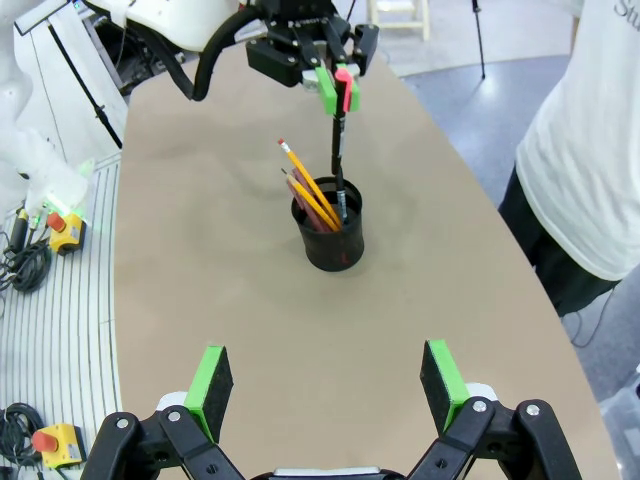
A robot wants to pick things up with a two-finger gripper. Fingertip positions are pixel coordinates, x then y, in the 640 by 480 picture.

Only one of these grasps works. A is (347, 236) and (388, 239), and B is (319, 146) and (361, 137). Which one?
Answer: B

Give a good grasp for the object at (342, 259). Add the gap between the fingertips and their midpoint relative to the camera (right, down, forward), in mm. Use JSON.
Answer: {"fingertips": [[323, 144], [357, 138]], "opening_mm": 34, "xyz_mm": [20, -104, 345]}

